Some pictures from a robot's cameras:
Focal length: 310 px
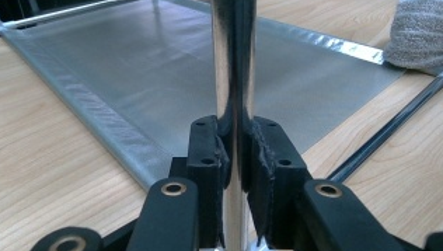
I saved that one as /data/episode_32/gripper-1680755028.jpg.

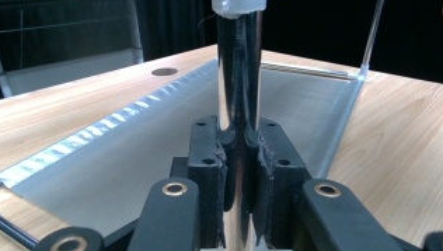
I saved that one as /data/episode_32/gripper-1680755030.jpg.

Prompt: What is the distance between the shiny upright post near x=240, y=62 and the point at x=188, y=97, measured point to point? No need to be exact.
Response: Close to 15 inches.

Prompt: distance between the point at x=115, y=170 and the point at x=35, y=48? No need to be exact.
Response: I get 65 inches.

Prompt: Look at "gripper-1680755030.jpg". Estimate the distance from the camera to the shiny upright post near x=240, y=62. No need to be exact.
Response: Estimated at 3 inches.

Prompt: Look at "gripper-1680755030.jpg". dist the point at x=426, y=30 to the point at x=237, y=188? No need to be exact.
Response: Around 37 inches, point to point.

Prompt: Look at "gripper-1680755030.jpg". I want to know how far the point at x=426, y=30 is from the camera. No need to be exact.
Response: 32 inches, roughly.

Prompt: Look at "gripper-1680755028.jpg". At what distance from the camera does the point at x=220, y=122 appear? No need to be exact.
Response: Somewhere near 4 inches.

